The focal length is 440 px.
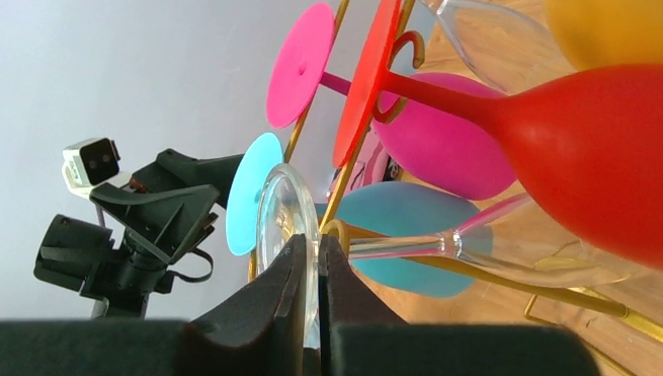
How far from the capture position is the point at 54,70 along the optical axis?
27.72 inches

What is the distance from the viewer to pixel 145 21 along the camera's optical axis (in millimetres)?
726

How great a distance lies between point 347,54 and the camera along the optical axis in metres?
0.848

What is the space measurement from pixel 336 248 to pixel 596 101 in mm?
100

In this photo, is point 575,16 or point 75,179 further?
point 75,179

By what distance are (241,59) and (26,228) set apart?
477 mm

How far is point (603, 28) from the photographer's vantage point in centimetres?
17.7

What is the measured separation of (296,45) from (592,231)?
18.9cm

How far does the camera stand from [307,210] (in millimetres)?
151

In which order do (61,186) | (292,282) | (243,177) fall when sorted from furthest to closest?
(61,186)
(243,177)
(292,282)

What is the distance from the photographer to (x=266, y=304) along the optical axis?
84 mm

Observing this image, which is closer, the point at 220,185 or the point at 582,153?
the point at 582,153

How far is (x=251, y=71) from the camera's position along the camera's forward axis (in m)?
0.801

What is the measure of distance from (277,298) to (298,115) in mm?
158

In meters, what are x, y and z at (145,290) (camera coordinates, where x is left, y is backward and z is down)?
(0.205, -0.480, 0.113)

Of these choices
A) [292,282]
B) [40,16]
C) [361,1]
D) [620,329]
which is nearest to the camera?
[292,282]

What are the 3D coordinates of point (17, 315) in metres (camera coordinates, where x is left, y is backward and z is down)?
(0.567, -0.783, 0.231)

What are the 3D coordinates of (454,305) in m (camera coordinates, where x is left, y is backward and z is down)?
(-0.161, -0.566, 0.153)

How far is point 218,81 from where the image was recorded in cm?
78.7

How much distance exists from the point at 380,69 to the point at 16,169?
2.579 feet

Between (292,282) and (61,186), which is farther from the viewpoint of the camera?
(61,186)

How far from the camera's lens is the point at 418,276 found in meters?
0.308

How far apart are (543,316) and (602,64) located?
0.335 meters
